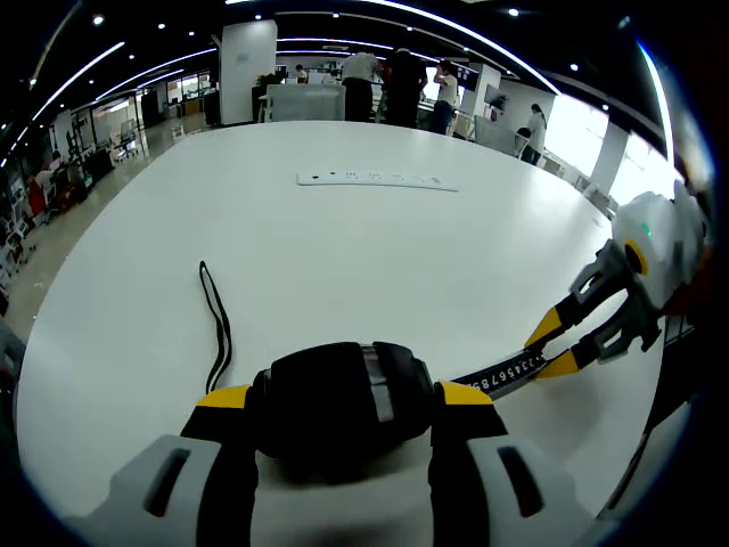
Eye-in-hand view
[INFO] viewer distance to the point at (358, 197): 0.327 metres
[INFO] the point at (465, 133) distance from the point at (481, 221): 4.370 metres
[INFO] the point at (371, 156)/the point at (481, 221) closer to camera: The point at (481, 221)
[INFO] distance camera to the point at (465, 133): 3.470 metres
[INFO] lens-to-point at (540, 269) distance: 0.270 metres
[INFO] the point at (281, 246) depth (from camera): 0.237 metres
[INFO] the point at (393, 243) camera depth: 0.261 metres
